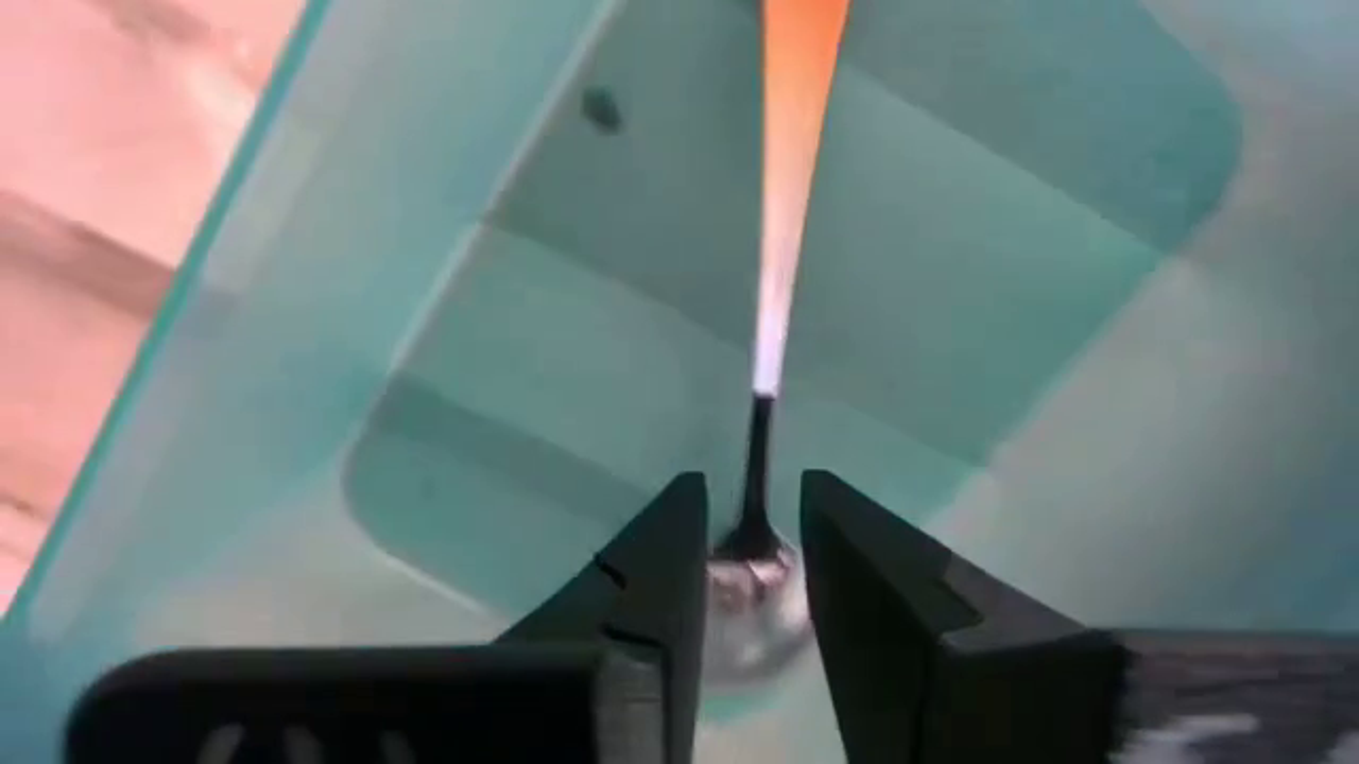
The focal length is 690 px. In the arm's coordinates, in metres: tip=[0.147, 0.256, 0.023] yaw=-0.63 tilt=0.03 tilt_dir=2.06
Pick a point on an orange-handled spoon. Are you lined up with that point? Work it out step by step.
Orange-handled spoon: pixel (790, 128)
Going straight down, the gripper lands at: (749, 418)
Gap right in the picture: about 0.006 m
Gap up in the picture: about 0.055 m
Picture right, in the arm's axes = (cos(yaw), sin(yaw)) = (cos(-0.63), sin(-0.63)) = (0.808, -0.589)
Picture up, in the arm's axes = (-sin(yaw), cos(yaw)) = (0.589, 0.808)
Move = gap right * picture right + gap up * picture up = 0.006 * (0.808, -0.589) + 0.055 * (0.589, 0.808) = (0.037, 0.041) m
Goal = tip + move = (0.147, 0.256) + (0.037, 0.041) = (0.184, 0.297) m
Length of the move = sqrt(0.037^2 + 0.041^2) = 0.055 m
Lined up (within 0.02 m)? 0.055 >= 0.02, so no
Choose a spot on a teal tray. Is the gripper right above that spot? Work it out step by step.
Teal tray: pixel (1020, 253)
Going straight down, the gripper lands at: (749, 418)
Gap right in the picture: about 0.050 m
Gap up in the picture: about 0.033 m
Picture right, in the arm's axes = (cos(yaw), sin(yaw)) = (cos(-0.63), sin(-0.63)) = (0.808, -0.589)
Picture up, in the arm's axes = (-sin(yaw), cos(yaw)) = (0.589, 0.808)
Move = gap right * picture right + gap up * picture up = 0.050 * (0.808, -0.589) + 0.033 * (0.589, 0.808) = (0.060, -0.003) m
Goal = tip + move = (0.147, 0.256) + (0.060, -0.003) = (0.207, 0.253) m
Length of the move = sqrt(0.060^2 + (-0.003)^2) = 0.060 m
Lined up (within 0.02 m)? 0.060 >= 0.02, so no
